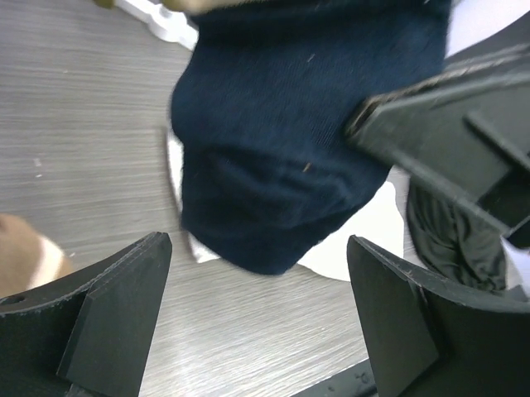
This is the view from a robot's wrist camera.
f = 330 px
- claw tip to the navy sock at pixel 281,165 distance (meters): 0.063
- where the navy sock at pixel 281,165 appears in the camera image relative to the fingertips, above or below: above
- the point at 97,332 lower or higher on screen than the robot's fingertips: lower
